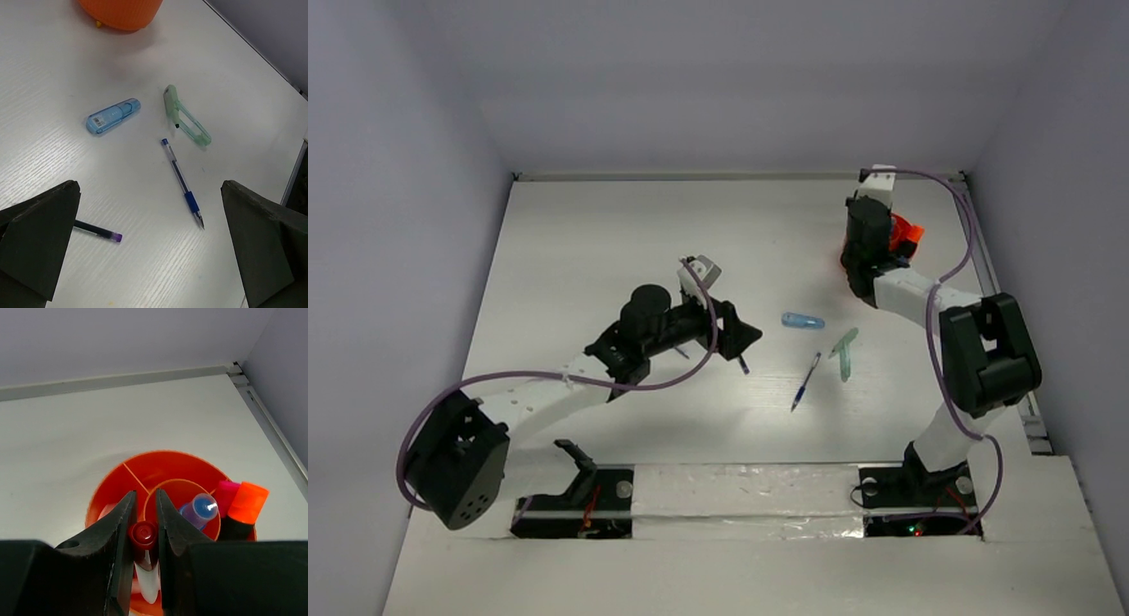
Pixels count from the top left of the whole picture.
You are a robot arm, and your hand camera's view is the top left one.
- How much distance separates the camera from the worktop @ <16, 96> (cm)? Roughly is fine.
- 31 cm
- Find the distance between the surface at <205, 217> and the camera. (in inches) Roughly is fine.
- 14 in
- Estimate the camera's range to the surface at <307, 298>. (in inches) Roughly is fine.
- 3 in
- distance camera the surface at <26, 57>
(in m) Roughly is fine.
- 0.34 m
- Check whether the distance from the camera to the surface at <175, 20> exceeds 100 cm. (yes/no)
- no
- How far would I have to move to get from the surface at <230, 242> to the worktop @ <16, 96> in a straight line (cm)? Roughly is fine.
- 34 cm
